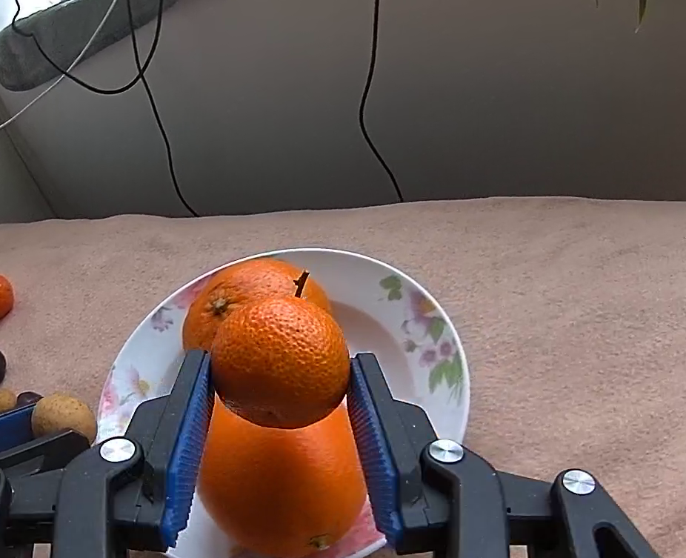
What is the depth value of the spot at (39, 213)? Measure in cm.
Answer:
56.3
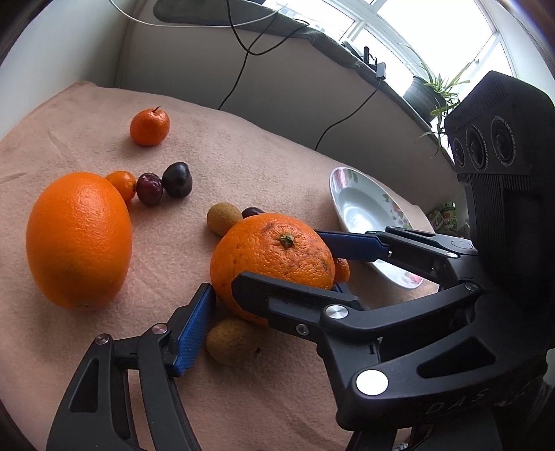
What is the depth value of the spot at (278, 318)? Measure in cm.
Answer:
6.9
